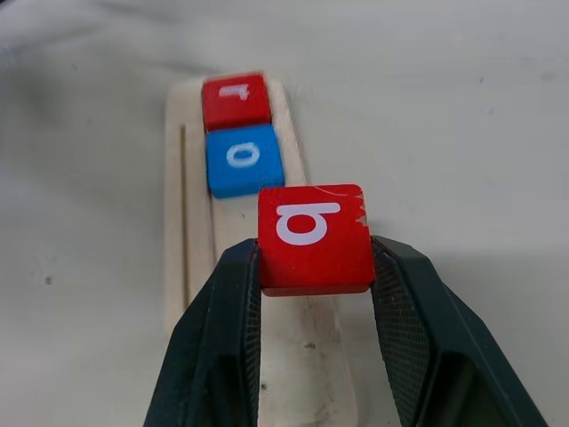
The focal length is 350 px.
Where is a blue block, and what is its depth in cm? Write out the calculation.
Position in the image: (244, 156)
Edge pixels: (207, 166), (279, 155)
Span in the image = sqrt((279 - 207)^2 + (166 - 155)^2) = 73 px
True span: about 3.1 cm
Depth = focal length * true span / span in the image = 350 * 3.1 / 73 = 14.9 cm
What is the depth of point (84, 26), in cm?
22.5
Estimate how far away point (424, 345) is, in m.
0.06
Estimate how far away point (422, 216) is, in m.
0.14
